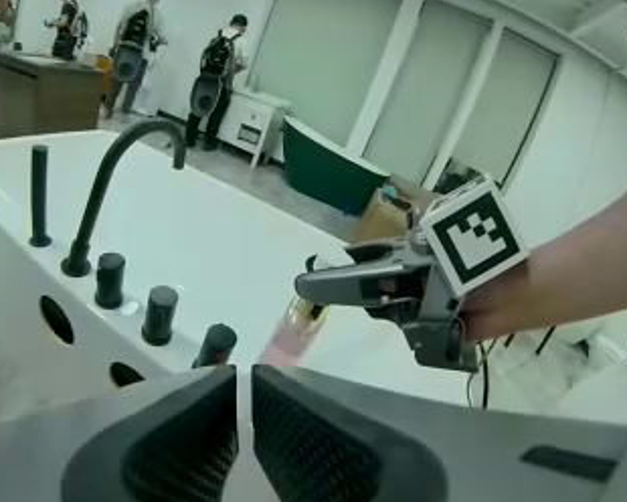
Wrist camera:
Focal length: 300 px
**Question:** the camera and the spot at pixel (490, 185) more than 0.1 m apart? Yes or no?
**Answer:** yes

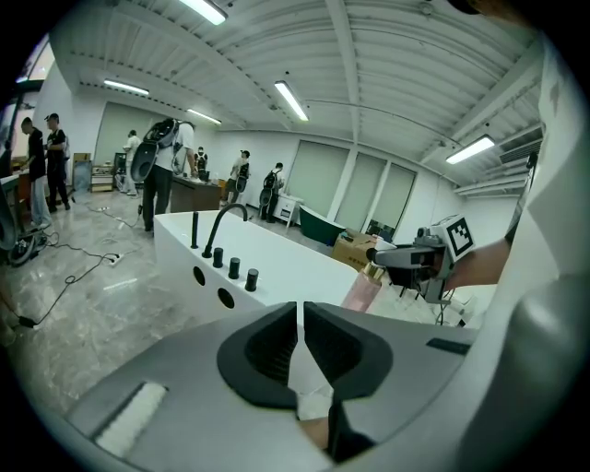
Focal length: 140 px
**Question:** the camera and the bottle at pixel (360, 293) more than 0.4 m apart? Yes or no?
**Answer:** no

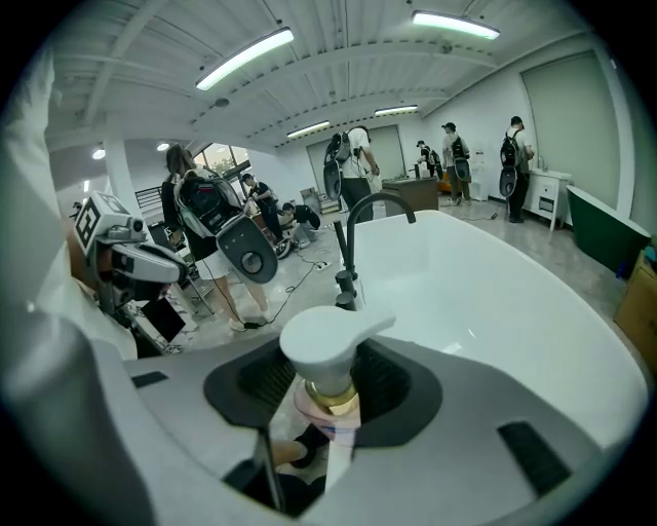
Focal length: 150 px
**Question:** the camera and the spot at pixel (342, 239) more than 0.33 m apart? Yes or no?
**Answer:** yes

